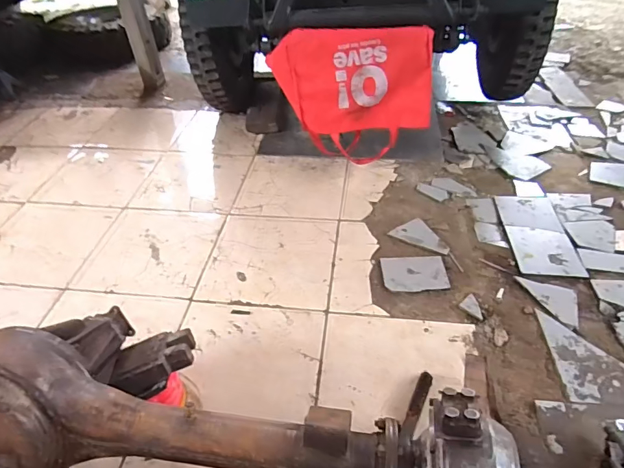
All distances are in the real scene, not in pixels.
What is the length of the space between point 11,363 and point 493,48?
1.737m

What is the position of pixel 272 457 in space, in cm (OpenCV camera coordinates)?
(-5.6, 31.6, 60.3)

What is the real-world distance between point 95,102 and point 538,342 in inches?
81.68

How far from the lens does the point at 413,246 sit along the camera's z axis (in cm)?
132.4

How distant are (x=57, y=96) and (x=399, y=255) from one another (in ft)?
5.919

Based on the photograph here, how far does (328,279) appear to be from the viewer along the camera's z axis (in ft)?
4.139

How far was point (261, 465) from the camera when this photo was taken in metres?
0.604

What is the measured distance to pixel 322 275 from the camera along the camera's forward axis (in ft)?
4.178

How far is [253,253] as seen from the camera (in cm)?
134.9

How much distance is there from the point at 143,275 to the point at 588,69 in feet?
7.306

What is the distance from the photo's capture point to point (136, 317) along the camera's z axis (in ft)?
3.909

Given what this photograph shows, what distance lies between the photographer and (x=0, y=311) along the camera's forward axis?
1186 mm

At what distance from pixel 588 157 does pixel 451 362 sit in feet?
3.561

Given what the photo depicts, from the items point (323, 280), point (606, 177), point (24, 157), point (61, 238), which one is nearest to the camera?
point (323, 280)

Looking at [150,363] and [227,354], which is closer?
[150,363]

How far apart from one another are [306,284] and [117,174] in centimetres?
90.5

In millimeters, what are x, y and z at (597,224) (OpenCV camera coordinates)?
(897, -30, 1341)

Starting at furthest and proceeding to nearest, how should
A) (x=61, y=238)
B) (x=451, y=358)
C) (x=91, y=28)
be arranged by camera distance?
(x=91, y=28), (x=61, y=238), (x=451, y=358)

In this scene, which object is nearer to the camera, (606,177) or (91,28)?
(606,177)

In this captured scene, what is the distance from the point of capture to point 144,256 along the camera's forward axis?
134.4 centimetres

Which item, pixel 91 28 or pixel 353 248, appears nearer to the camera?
pixel 353 248

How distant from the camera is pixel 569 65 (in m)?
2.122

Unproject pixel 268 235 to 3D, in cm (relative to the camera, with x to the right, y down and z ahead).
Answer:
(-14.5, 0.5, 140.8)
